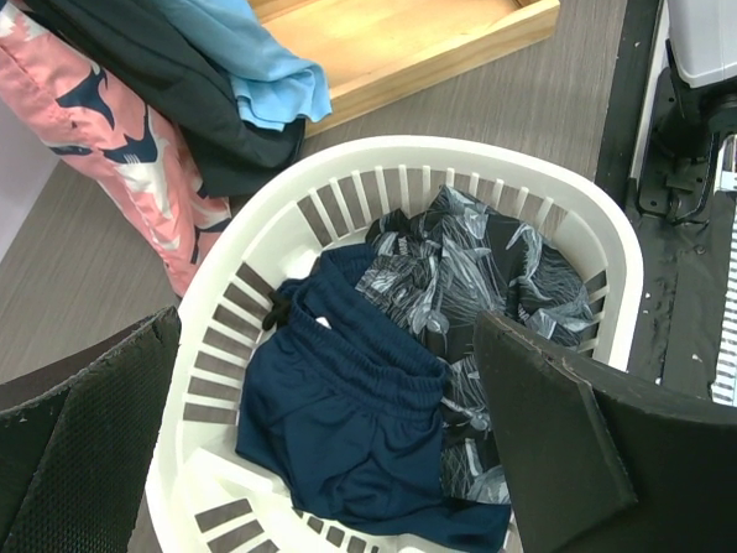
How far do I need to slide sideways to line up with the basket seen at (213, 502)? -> Left 10.3 cm.
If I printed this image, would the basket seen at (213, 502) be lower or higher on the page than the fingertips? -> Lower.
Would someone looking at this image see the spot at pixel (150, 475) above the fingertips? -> No.
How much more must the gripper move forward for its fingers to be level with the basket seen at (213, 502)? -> Roughly 1.9 cm.
